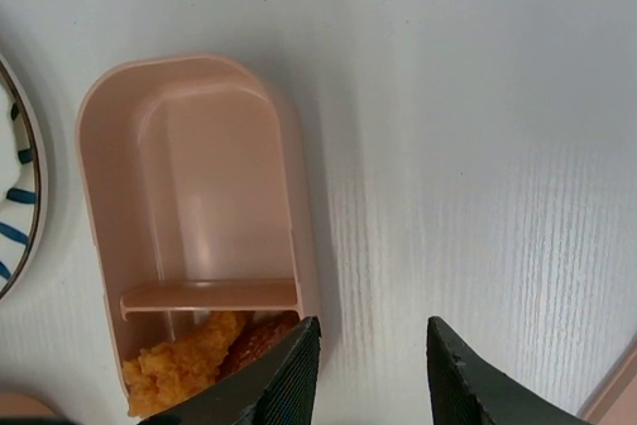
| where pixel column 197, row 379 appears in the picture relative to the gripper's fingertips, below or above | below |
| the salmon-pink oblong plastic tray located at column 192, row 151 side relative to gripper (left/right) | left |
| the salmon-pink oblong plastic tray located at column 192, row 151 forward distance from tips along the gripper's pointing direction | 0.134 meters |
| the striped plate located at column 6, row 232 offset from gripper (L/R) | 0.212 meters left |
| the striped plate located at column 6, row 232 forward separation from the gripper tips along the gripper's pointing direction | 0.112 meters |
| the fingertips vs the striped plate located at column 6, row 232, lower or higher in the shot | lower |
